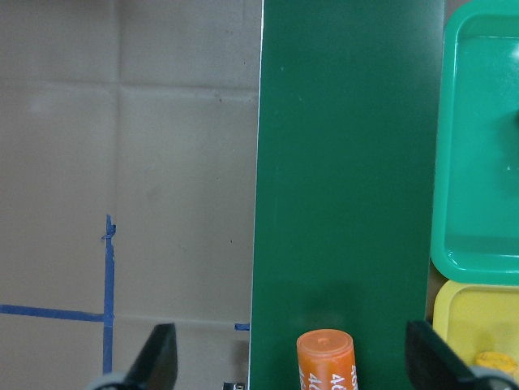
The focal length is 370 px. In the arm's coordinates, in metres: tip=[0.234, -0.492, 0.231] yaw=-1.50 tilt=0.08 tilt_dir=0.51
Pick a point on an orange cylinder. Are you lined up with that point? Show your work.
Orange cylinder: pixel (325, 349)
Spot straight below the gripper: (282, 260)
Error right in the image ~ 0.031 m
Error up in the image ~ -0.062 m
Image right, in the arm's axes = (cos(yaw), sin(yaw)) = (cos(-1.50), sin(-1.50)) = (0.071, -0.997)
Image up, in the arm's axes = (-sin(yaw), cos(yaw)) = (0.997, 0.071)
Move = error right * image right + error up * image up = 0.031 * (0.071, -0.997) + (-0.062) * (0.997, 0.071) = (-0.060, -0.035) m
Target = tip + move = (0.234, -0.492) + (-0.060, -0.035) = (0.174, -0.527) m
Distance to move = sqrt((-0.060)**2 + (-0.035)**2) = 0.069 m
Lined up (within 0.02 m)? 0.069 >= 0.02, so no
